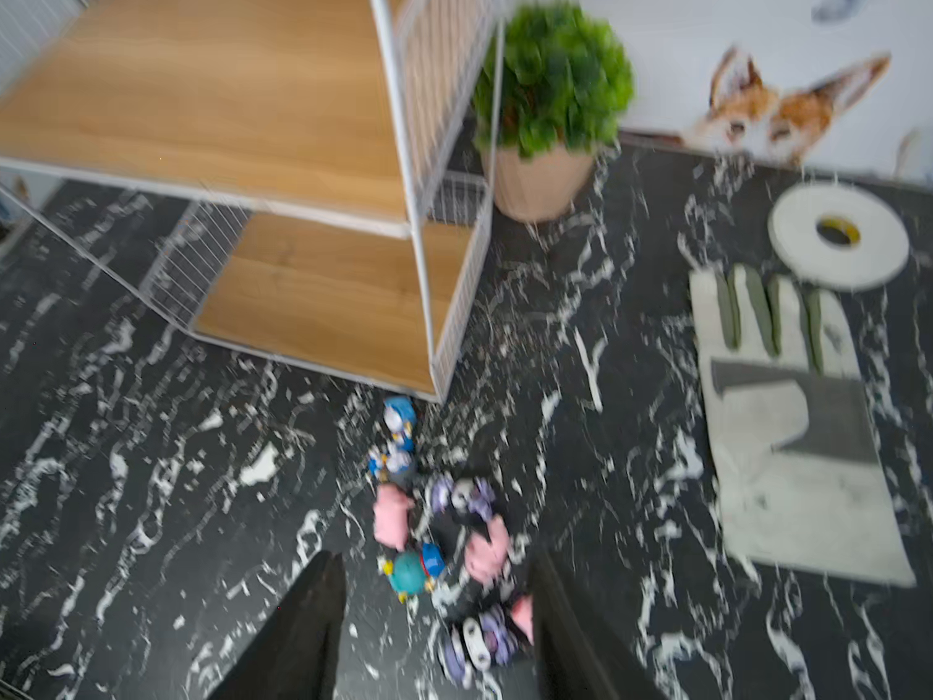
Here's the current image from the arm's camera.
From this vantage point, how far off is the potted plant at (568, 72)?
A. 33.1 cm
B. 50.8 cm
A
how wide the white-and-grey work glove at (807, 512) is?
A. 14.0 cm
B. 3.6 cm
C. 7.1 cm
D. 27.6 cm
A
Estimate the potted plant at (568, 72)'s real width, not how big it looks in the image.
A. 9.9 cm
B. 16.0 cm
A
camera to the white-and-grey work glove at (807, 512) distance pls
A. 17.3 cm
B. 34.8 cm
B
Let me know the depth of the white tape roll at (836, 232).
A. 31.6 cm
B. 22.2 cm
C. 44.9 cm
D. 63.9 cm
C
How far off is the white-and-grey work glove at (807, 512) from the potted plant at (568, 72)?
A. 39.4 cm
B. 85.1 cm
A
